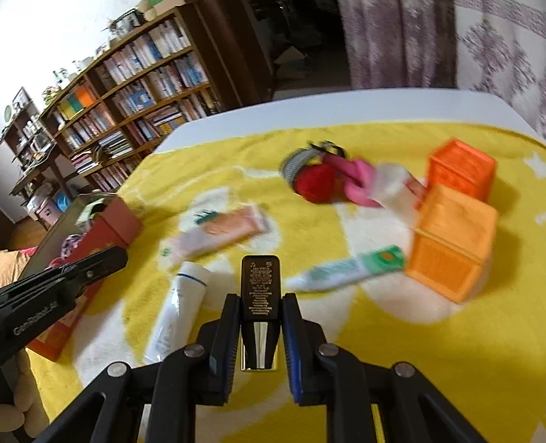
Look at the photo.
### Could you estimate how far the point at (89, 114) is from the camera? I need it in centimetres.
146.2cm

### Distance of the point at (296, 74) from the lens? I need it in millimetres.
2582mm

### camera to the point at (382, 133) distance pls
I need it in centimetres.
30.9cm

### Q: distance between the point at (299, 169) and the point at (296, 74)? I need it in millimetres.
2880mm

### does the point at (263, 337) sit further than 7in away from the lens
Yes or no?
No

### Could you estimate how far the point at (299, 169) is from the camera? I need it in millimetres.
236mm

